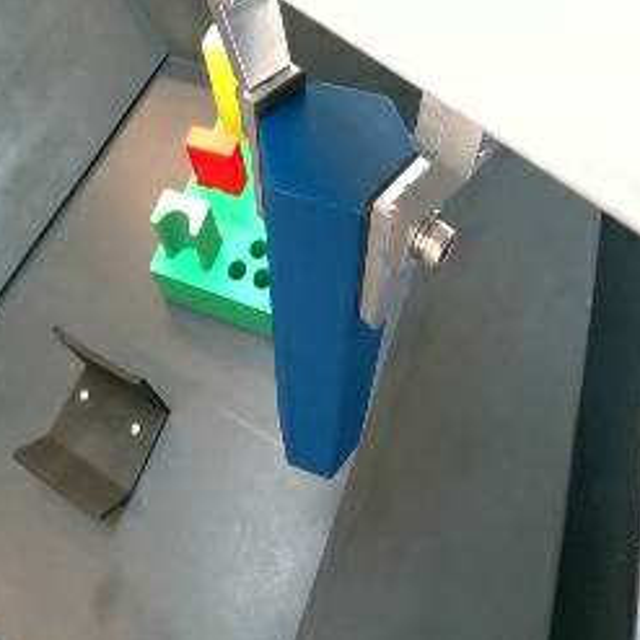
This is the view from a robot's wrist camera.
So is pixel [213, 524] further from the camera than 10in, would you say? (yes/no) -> yes
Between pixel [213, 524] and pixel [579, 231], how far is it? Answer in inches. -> about 15.4in
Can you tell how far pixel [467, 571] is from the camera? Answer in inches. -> about 10.7in
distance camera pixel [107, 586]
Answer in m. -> about 0.394m
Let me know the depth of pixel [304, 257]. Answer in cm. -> about 12.7cm
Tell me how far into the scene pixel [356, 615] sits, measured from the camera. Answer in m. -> about 0.323m
